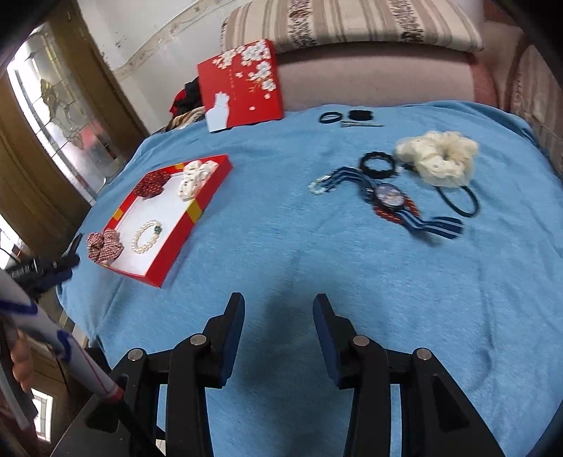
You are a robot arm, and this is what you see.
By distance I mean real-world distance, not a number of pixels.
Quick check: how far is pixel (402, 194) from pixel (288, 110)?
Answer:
Just about 470 millimetres.
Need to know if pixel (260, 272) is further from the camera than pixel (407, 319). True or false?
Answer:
True
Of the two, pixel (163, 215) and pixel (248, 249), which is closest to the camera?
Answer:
Looks like pixel (248, 249).
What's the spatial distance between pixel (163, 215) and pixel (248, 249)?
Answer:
211 millimetres or so.
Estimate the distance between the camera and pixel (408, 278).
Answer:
Roughly 167 millimetres.
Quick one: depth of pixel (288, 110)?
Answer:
Roughly 541 millimetres.
